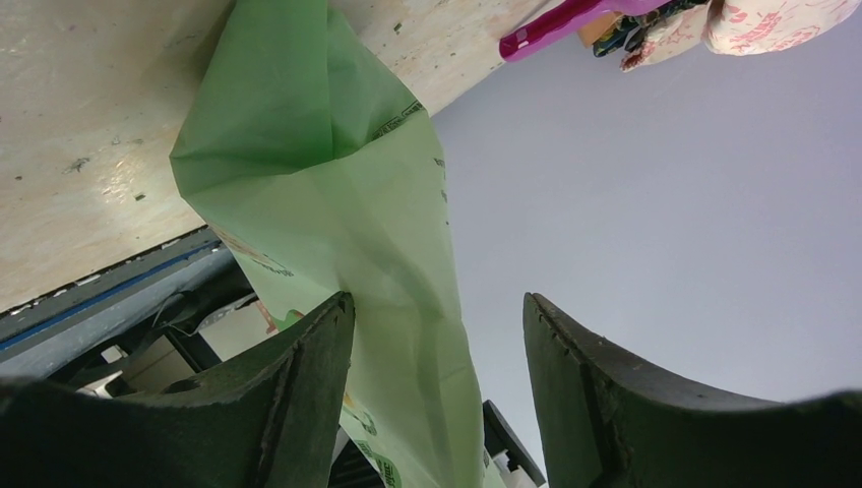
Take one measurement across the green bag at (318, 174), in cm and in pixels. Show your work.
Physical size ≈ 14.2 cm
Edges: (221, 35), (481, 407)
Size in the image = sqrt((481 - 221)^2 + (407 - 35)^2) = 454 px
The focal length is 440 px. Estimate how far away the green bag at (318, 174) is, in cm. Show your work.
Distance from the camera = focal length * physical size / size in the image = 440 * 14.2 / 454 = 13.8 cm
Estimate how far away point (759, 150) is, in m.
0.65
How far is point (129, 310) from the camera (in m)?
0.50
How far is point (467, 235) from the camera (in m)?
0.86
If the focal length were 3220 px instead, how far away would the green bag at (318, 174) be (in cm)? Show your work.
Distance from the camera = focal length * physical size / size in the image = 3220 * 14.2 / 454 = 100.7 cm
